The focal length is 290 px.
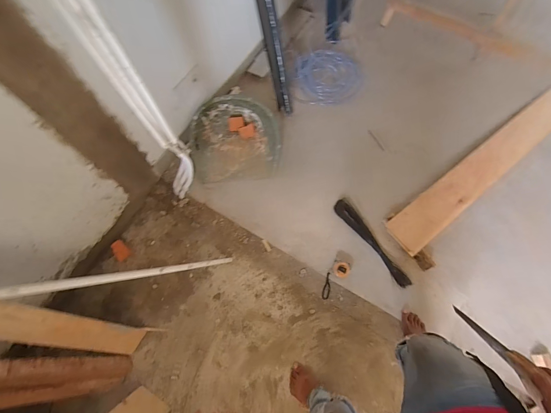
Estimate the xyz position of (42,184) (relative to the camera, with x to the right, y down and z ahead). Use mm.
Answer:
(-790, -74, 983)

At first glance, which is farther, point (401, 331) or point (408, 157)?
point (408, 157)

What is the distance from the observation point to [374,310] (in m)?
1.182

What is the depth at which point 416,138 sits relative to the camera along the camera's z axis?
1.559m

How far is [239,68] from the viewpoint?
1.594 meters

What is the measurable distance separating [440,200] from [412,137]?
42.6cm

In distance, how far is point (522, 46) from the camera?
171.1 centimetres

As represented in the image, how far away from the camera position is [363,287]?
1234 mm

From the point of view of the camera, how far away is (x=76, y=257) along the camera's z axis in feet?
4.046

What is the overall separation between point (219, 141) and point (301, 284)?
0.843 m

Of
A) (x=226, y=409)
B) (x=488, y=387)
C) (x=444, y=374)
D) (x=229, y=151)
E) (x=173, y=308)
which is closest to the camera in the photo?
(x=488, y=387)

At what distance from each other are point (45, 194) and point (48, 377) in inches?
23.02

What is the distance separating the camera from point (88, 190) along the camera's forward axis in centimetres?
110.4

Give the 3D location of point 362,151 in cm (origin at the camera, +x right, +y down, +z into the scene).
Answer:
(44.7, -28.0, 148.6)

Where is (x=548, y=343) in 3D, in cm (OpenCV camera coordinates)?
(106.6, 53.3, 112.8)

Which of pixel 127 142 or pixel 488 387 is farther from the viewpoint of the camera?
pixel 127 142

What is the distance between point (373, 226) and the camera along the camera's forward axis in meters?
1.330

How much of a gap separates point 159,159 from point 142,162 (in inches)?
3.20

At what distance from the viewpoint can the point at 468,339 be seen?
1.127 metres

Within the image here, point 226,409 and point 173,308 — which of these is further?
point 173,308

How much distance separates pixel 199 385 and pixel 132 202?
86.5 centimetres

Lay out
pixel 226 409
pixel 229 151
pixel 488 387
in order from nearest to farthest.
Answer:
1. pixel 488 387
2. pixel 226 409
3. pixel 229 151

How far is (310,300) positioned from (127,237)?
0.892 meters
